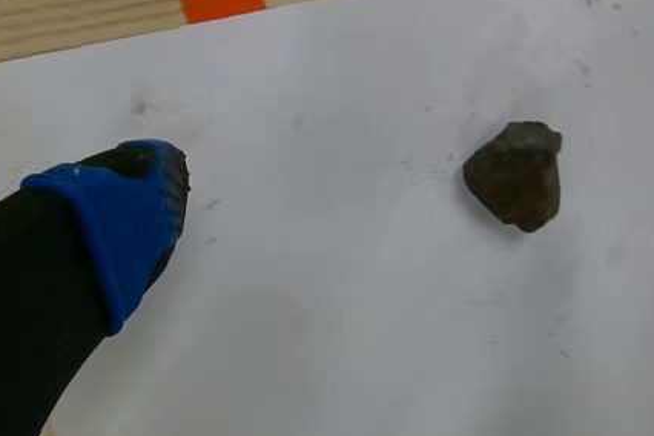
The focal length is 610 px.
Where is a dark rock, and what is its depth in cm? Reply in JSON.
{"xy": [510, 172], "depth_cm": 14.7}
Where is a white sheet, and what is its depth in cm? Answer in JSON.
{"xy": [353, 353], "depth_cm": 16.4}
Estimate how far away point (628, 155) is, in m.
0.168
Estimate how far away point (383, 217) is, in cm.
16.2
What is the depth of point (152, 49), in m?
0.152
